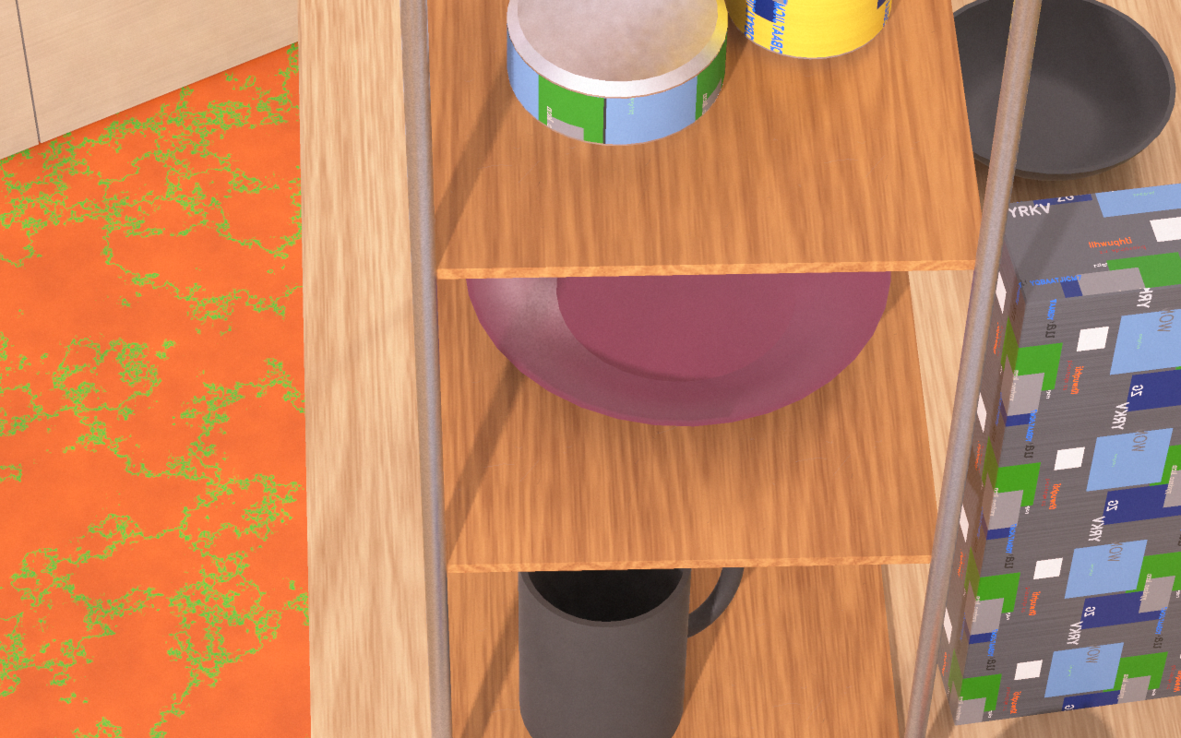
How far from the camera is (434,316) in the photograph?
1291 mm

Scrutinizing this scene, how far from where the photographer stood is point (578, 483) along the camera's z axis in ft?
4.743

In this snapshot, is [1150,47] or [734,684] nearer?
[734,684]

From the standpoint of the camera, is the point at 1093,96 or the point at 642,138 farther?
the point at 1093,96

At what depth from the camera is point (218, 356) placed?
2.756 meters

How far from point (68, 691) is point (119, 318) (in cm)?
36.4

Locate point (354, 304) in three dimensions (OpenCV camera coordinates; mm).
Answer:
(-121, -33, 1760)

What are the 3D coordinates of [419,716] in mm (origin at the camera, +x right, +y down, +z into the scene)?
(-80, 162, 1599)

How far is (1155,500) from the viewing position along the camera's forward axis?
148.5cm

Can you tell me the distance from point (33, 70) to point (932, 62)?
1.607m

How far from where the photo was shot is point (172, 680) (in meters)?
2.556

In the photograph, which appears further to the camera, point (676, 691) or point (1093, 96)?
point (1093, 96)

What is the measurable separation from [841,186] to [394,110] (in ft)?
1.918

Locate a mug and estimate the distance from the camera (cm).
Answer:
[609,658], 150.5 cm

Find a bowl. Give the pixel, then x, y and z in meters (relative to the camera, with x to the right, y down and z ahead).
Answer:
(1073, 87), at (0.262, -0.153, 1.859)

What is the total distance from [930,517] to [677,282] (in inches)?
6.44

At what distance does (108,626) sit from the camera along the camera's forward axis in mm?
2586

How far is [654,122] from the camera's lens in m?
1.304

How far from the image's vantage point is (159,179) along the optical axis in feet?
9.442
